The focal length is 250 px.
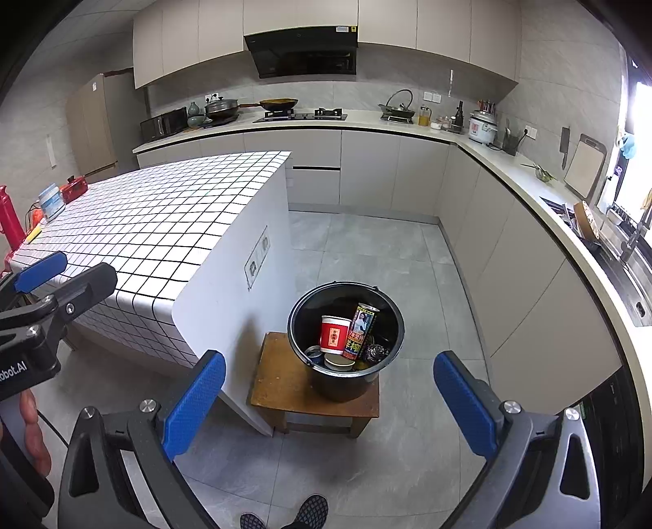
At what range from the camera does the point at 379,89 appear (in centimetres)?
169.8

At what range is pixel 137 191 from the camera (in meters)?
0.593

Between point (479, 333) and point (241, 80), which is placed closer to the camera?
point (479, 333)

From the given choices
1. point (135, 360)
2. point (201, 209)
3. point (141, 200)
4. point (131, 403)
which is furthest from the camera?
point (135, 360)

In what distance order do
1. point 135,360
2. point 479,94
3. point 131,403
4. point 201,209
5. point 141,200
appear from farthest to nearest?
point 479,94 > point 135,360 > point 131,403 > point 141,200 > point 201,209

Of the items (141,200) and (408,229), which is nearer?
(141,200)

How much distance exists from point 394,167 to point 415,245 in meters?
0.620

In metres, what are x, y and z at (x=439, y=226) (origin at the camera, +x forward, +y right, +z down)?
(1.990, 0.959, -0.477)

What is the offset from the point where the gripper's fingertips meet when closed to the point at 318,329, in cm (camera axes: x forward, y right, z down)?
(50.4, -2.7, 8.9)

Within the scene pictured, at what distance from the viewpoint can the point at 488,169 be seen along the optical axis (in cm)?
108.9

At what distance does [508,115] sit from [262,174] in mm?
2171

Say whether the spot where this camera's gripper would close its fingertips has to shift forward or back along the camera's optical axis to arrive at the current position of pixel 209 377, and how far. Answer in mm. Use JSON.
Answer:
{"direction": "back", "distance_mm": 38}

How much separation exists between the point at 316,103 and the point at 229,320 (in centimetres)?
219.2

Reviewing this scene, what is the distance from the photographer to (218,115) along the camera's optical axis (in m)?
1.710

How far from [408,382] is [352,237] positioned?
1142mm

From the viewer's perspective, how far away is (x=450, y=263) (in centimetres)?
166.8

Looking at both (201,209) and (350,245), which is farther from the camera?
(350,245)

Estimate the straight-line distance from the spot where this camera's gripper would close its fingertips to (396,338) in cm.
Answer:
39.7

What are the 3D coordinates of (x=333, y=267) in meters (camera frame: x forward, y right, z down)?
(1.612, 0.035, -0.086)

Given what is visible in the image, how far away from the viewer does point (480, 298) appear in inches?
47.85

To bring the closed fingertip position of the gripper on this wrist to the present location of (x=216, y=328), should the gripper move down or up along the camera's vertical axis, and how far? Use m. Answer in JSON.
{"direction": "down", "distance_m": 0.052}

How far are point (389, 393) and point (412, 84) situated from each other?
2349 mm

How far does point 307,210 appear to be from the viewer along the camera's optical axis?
2.090 metres

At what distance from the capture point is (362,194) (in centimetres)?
193.0

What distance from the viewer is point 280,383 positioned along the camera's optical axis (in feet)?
2.113

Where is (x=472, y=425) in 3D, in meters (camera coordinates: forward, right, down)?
(0.068, 0.052, 0.052)

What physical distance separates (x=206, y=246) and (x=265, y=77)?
221.0cm
